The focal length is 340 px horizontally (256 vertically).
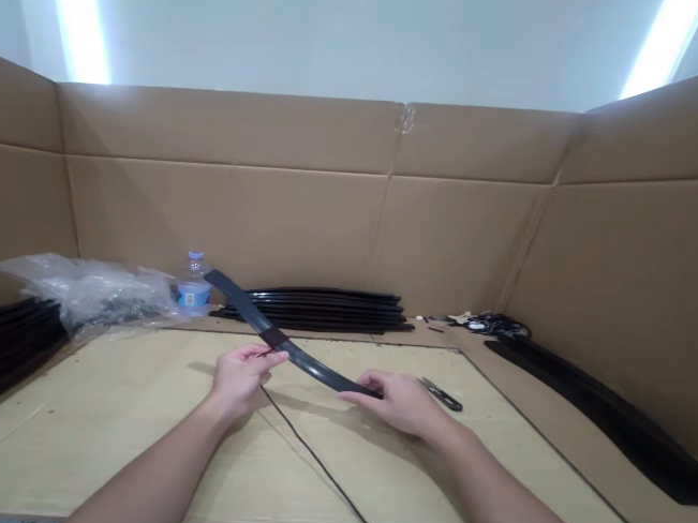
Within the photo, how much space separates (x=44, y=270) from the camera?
576mm

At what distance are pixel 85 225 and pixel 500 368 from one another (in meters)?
0.98

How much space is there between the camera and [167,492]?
25.8 centimetres

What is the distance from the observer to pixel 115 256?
75.2 cm

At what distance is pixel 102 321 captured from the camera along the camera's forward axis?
60.0 cm

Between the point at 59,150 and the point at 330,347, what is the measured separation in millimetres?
798

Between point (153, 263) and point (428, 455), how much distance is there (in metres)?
0.75

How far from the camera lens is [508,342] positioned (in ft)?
2.62

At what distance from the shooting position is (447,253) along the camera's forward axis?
2.862 ft

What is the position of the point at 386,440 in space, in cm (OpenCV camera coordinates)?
(4.6, 30.2, 42.2)

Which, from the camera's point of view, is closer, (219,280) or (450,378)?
(219,280)

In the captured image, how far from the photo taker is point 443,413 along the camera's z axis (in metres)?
0.39

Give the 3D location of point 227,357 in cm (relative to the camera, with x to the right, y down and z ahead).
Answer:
(-16.3, 17.1, 42.3)

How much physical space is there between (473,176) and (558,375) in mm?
546

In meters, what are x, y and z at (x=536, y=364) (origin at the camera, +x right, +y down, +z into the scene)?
(0.349, 0.264, 0.700)

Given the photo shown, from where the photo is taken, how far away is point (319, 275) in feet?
2.77

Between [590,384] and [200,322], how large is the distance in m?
0.74

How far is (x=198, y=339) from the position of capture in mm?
627

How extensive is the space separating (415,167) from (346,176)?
148 millimetres
